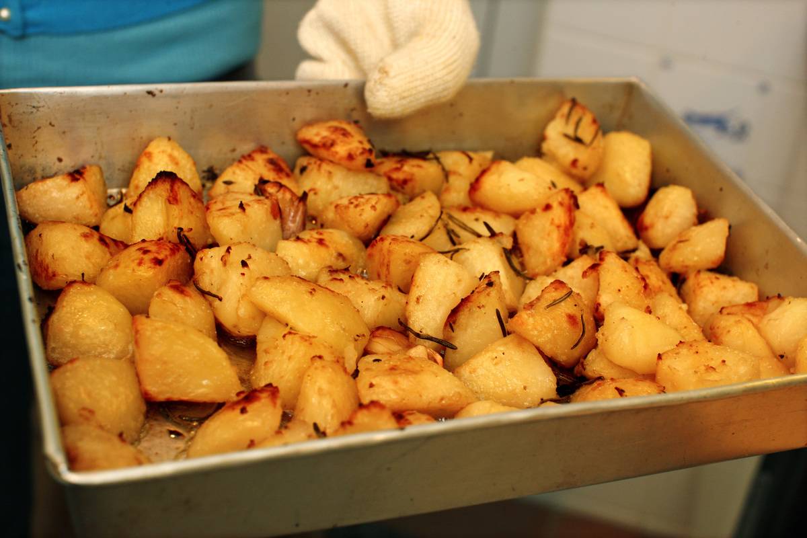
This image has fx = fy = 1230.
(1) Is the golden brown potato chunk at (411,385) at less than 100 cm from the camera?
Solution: Yes.
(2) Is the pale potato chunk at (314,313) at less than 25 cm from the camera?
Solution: No.
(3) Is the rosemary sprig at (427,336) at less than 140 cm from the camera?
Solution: Yes.
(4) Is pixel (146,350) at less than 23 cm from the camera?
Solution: No.
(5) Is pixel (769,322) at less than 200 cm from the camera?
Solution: Yes.
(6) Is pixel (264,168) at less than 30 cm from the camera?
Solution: No.
